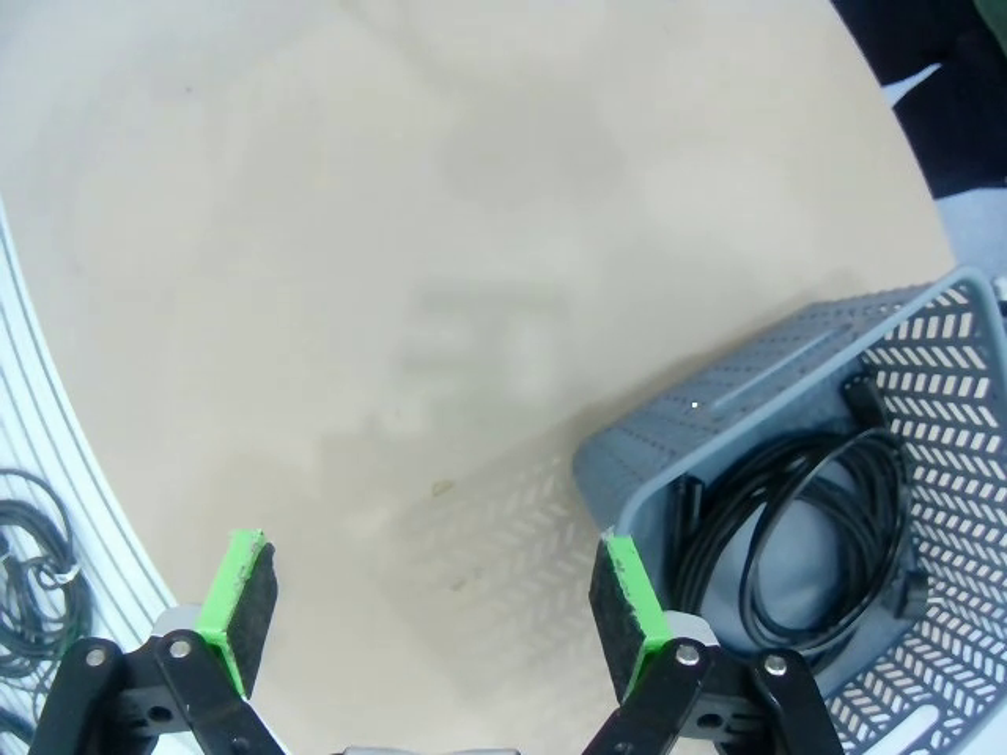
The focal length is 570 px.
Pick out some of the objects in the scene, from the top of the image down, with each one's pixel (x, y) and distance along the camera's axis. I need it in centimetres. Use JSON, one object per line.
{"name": "gray plastic basket", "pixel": [936, 353], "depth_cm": 25.2}
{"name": "black coiled cable", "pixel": [859, 482], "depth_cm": 32.2}

